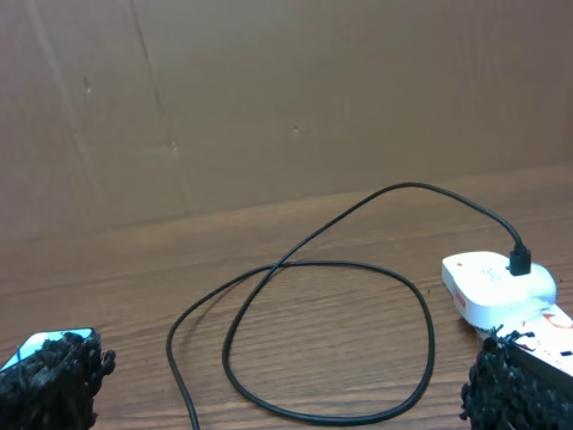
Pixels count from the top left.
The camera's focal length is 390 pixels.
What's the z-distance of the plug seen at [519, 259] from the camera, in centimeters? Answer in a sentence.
As far as I can tell, the plug seen at [519, 259] is 28.8 cm from the camera.
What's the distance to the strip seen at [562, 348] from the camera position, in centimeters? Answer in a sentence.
The estimated depth of the strip seen at [562, 348] from the camera is 26.9 cm.
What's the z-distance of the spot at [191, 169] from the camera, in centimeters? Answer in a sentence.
The range from the camera to the spot at [191, 169] is 62.2 cm.
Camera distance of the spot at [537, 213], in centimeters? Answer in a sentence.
The depth of the spot at [537, 213] is 47.9 cm.
